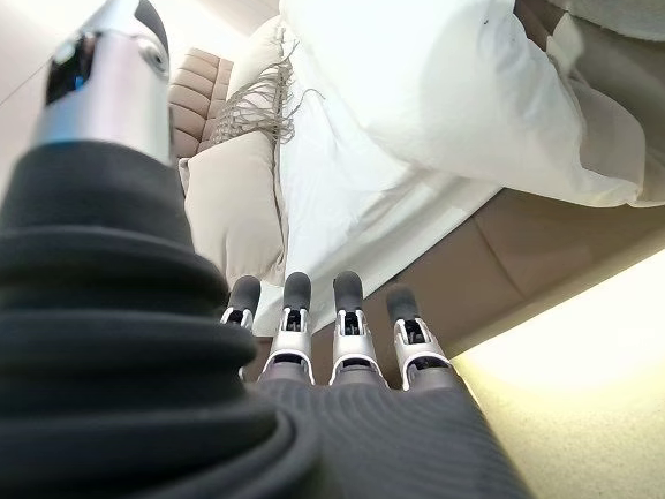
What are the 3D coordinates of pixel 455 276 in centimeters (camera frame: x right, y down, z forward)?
(21.5, 4.5, 67.3)

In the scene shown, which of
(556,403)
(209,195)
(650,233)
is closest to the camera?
(650,233)

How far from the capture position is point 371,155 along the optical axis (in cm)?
68.4

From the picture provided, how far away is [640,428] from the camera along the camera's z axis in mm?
597

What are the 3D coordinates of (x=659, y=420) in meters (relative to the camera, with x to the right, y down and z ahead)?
(0.456, 0.237, 0.583)

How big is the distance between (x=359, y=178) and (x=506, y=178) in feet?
0.917

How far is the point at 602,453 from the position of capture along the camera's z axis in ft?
2.040

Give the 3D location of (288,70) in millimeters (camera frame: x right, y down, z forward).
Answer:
(-174, -705, 1376)

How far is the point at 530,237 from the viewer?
592 mm

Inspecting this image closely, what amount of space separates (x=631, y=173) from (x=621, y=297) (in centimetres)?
29.0

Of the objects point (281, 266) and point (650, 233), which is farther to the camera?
point (281, 266)

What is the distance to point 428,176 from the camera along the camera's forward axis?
62.5 cm

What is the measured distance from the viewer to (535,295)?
1.909ft

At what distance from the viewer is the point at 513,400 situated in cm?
74.2

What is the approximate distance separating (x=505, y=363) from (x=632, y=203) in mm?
409

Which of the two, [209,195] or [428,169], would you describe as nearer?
[428,169]

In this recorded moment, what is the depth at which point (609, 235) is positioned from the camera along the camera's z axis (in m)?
0.520

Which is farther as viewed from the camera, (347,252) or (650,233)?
(347,252)

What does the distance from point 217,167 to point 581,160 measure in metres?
0.974

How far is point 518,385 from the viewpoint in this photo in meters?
0.744

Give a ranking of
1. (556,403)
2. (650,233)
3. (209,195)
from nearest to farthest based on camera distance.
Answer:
(650,233) < (556,403) < (209,195)

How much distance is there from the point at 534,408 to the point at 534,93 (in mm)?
559

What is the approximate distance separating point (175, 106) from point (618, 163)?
62.27 inches
